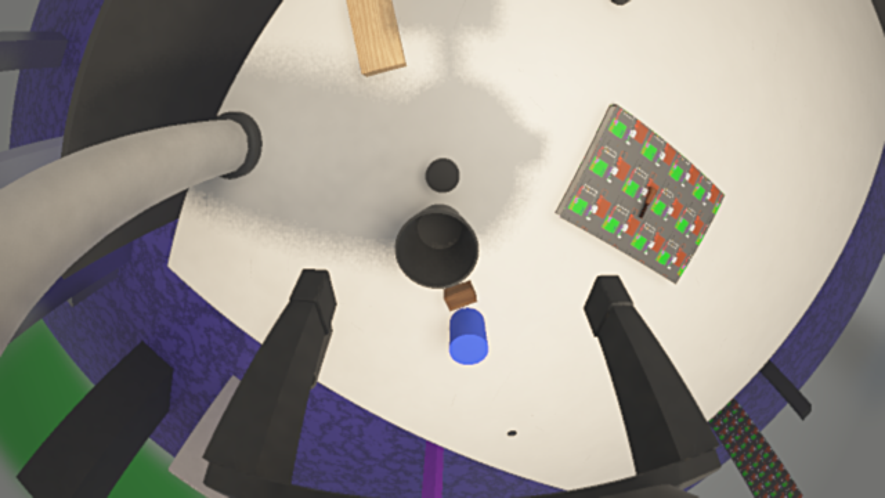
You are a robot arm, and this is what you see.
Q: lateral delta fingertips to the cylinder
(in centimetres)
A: 2.3 to the right
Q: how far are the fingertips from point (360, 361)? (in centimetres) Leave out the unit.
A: 42.8
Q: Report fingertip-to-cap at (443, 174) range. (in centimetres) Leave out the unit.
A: 27.1
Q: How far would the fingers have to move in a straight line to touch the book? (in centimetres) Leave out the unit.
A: 33.5
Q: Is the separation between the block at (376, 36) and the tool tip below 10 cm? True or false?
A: False
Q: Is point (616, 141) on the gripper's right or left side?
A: right
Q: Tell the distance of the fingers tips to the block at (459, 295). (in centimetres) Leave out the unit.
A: 30.2
